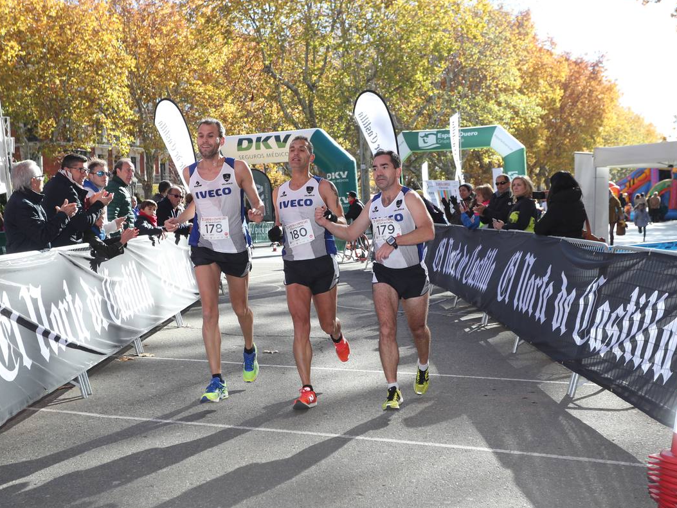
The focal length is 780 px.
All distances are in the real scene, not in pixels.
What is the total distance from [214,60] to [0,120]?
982 inches

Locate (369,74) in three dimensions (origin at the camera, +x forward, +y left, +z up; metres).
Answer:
(35.47, -1.41, 8.17)

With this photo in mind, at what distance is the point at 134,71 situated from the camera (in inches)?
1515

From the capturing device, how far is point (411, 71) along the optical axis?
33783 mm

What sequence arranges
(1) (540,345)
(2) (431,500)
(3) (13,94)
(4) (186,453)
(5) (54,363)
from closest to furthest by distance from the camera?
(2) (431,500) → (4) (186,453) → (5) (54,363) → (1) (540,345) → (3) (13,94)

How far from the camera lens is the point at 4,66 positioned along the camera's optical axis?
2996cm

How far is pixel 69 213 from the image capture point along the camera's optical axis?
22.8 ft

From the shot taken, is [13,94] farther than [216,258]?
Yes

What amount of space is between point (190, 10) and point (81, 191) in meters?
29.4

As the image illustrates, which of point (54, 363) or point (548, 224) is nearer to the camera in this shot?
point (54, 363)

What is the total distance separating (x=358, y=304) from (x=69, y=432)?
24.3 ft

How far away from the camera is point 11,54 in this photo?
2876 centimetres

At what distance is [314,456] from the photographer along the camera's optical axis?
479 centimetres

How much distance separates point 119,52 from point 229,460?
107 ft

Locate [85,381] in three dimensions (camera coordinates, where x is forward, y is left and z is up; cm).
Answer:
(654, 211, -107)

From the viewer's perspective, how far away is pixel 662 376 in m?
5.00

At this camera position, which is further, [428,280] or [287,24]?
[287,24]

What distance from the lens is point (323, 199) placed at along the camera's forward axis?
6154 millimetres

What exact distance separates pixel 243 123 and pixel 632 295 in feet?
145

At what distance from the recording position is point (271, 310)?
1191 centimetres

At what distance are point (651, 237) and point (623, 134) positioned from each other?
50.7 m

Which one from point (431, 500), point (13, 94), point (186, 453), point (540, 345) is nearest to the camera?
point (431, 500)

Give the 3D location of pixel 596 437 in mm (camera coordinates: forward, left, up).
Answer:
(5140, -1690, -1203)
